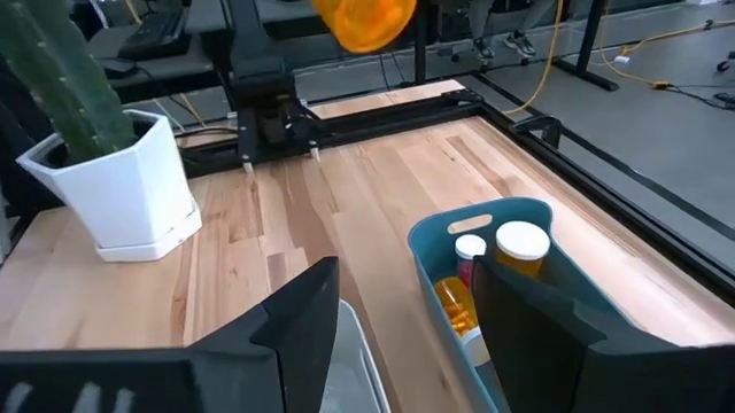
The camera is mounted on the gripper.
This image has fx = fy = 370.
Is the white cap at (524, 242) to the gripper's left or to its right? right
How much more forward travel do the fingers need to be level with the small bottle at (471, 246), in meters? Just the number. 0.205
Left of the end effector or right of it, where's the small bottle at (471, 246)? right
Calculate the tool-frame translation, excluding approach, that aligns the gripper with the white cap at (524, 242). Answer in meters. right 0.120 / down 0.090
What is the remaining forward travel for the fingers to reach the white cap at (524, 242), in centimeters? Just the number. 20.0
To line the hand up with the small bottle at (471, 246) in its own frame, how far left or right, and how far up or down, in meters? right 0.075 / down 0.096
